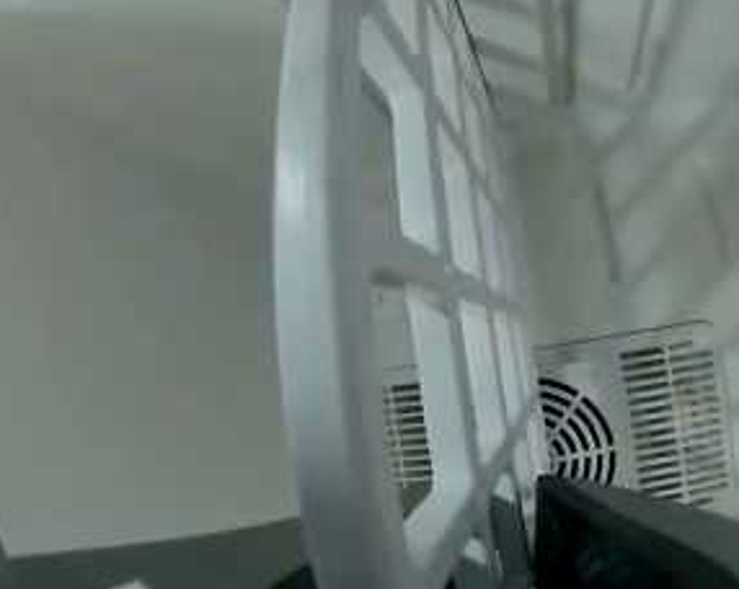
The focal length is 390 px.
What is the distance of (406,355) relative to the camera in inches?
8.40

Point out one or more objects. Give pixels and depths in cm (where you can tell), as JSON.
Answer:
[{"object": "shelf", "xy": [401, 419], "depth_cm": 20.7}, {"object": "round fan grille", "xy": [580, 427]}]

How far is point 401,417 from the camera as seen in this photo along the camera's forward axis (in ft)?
0.680

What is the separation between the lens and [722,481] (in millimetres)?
129

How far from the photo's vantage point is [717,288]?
14.1cm

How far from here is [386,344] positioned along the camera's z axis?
22.0cm

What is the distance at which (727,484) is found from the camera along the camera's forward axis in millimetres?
127
